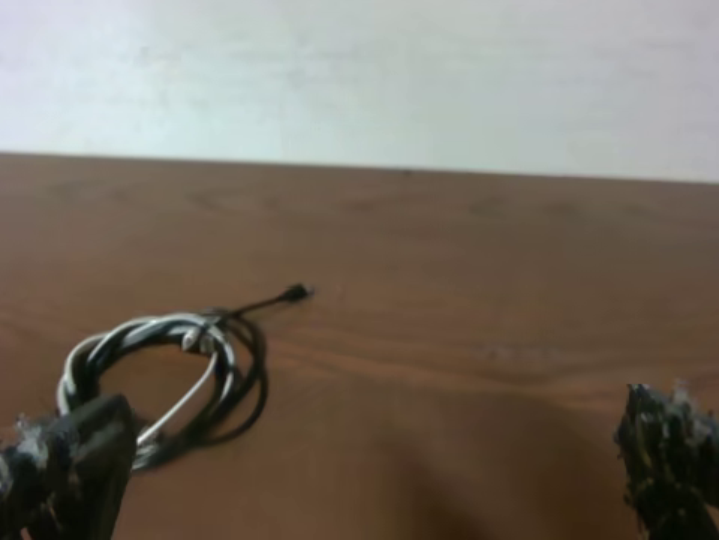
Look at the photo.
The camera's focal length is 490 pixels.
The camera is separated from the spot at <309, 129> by 0.609 m.
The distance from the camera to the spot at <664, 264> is 0.432 m.
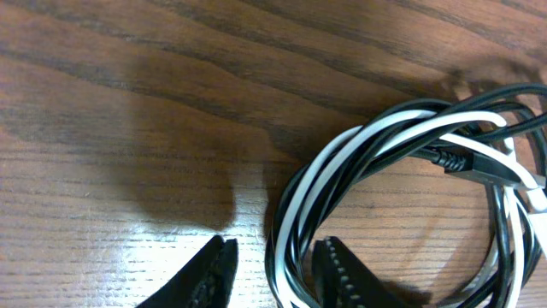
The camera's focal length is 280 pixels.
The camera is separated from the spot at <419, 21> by 0.102 m.
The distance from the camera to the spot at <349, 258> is 0.074 m.
